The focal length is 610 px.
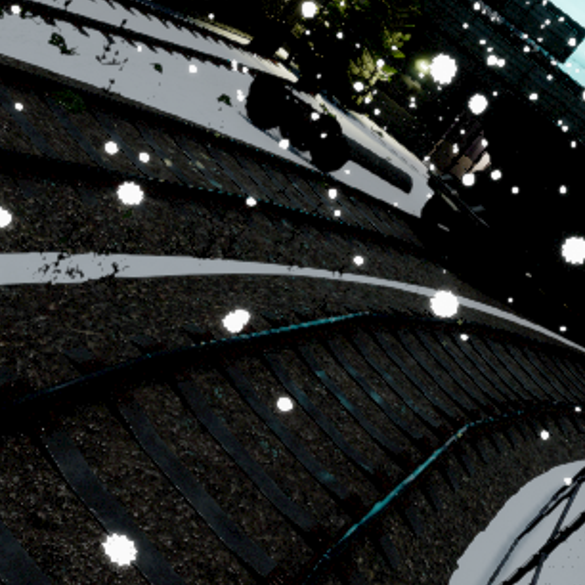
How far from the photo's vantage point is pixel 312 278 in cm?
964

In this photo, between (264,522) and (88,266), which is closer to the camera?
(264,522)

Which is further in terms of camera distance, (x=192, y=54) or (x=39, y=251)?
(x=192, y=54)

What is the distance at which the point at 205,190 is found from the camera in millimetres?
8766

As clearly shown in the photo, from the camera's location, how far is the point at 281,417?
6035mm

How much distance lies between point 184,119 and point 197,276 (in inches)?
224

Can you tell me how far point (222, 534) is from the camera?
14.6 feet

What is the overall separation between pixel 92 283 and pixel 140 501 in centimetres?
250

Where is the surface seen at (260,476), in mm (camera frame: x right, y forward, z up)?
(-232, 5162, -1514)

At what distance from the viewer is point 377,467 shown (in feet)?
20.2

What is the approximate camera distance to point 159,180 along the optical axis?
317 inches

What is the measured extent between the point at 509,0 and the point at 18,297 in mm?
33703

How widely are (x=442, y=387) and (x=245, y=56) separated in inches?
678

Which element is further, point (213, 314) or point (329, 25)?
point (329, 25)

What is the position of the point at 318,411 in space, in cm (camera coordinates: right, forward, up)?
(30, 645, -124)

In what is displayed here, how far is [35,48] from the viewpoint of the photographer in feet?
33.6

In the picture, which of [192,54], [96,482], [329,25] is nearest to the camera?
[96,482]

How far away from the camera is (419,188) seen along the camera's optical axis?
2416 cm

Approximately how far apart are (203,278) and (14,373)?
324cm

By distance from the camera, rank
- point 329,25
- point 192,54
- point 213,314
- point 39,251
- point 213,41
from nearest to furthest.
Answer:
point 39,251 → point 213,314 → point 192,54 → point 213,41 → point 329,25

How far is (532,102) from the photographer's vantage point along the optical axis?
2960 cm

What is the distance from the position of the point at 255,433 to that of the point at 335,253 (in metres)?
5.91

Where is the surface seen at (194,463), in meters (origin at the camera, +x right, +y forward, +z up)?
(-0.73, 4.88, -1.31)
